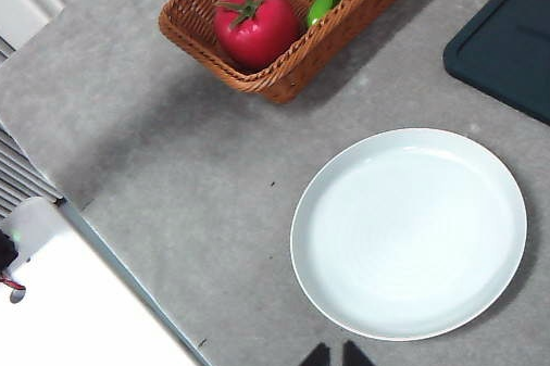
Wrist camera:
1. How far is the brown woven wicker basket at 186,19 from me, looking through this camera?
It's 53.5 centimeters away.
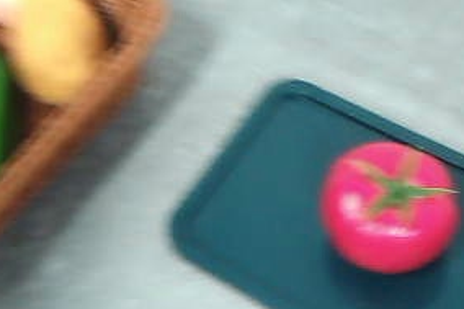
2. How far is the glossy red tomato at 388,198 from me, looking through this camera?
It's 42.2 centimeters away.
